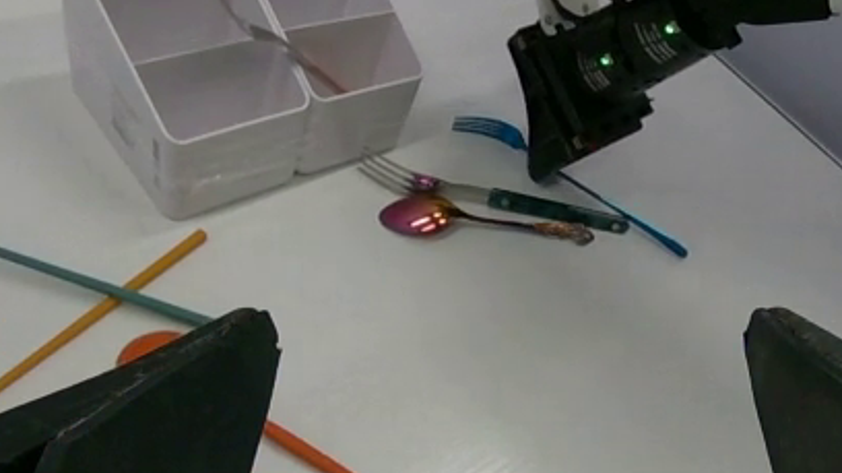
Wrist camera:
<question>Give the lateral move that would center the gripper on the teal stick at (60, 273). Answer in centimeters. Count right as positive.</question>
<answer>-25.9</answer>
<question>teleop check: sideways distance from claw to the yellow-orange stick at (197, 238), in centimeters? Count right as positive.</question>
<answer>-20.3</answer>
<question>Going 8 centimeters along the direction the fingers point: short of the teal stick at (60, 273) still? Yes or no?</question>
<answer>Yes</answer>
